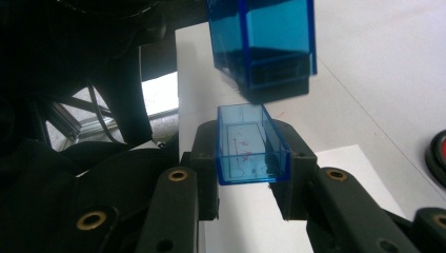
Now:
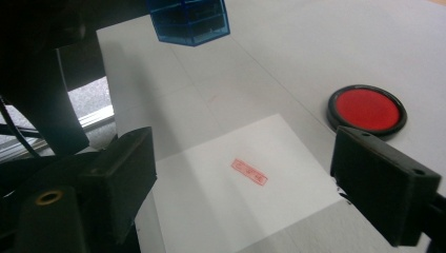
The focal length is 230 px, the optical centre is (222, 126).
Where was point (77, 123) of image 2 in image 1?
[145, 115]
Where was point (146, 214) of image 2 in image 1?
hidden
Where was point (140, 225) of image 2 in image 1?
hidden
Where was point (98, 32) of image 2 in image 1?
[177, 31]
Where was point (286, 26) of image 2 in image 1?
[379, 40]
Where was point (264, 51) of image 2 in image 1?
[347, 67]
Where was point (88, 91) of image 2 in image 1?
[160, 83]
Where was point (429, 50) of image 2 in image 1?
out of view
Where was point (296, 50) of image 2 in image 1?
[389, 69]
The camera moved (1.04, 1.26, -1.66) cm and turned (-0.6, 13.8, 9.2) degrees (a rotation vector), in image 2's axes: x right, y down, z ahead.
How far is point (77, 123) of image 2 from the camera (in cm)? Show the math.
Match in image 1: (145, 115)
Lens distortion: small
Without the rotation = (145, 115) rotated by (0.6, -13.8, -9.2) degrees = (76, 130)
Shift in y = 130 - 123 = 7 px, too small to triangulate
Depth ≈ 41.7 cm
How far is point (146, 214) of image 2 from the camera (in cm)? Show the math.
Match in image 1: hidden, so can't triangulate
Depth ≈ 19.7 cm
